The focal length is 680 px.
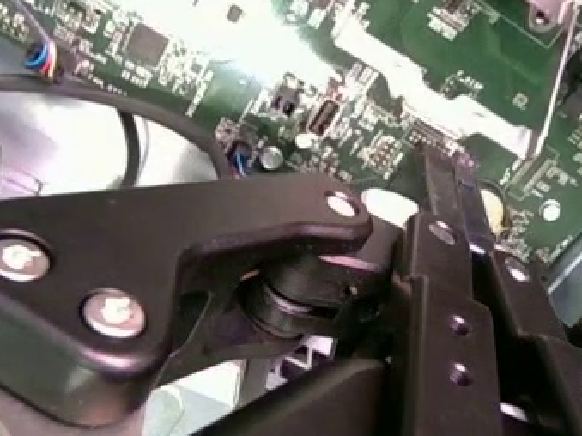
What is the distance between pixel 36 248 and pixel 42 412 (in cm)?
1.8

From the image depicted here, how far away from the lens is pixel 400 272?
0.108 meters

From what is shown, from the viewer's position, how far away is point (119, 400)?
7.1 centimetres

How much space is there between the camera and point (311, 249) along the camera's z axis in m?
0.107

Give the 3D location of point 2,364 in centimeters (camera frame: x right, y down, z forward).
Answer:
(-2.8, 1.4, 7.0)

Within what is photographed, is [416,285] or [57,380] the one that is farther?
[416,285]

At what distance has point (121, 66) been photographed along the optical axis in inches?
8.95

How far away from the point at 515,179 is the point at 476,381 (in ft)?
0.539

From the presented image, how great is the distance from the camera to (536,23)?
0.204 meters

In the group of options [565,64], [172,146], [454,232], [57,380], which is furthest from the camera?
[172,146]

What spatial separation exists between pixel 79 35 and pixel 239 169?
66 mm

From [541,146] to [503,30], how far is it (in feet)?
0.141

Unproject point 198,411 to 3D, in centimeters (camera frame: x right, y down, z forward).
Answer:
(-2.5, 5.2, 18.7)

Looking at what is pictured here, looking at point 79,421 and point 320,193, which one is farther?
point 320,193

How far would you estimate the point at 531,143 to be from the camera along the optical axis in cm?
22.4

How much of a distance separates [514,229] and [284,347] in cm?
15.6

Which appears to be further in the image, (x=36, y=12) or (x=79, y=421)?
(x=36, y=12)

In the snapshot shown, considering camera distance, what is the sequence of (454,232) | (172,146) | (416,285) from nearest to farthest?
(416,285) → (454,232) → (172,146)

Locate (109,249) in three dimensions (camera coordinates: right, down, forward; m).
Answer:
(-0.021, 0.004, 0.081)

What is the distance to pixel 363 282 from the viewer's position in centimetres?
11.3

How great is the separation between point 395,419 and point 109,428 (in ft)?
0.099

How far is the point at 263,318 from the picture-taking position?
11.1 centimetres

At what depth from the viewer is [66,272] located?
0.076 meters
